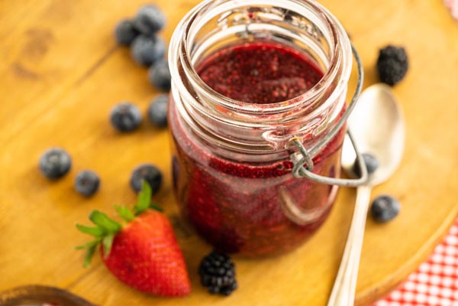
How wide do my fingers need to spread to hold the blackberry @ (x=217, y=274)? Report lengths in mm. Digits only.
21

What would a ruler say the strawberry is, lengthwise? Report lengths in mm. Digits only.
56

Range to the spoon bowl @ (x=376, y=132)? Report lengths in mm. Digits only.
490

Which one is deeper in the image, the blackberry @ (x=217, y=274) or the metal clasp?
blackberry

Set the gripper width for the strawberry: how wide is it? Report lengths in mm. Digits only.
35

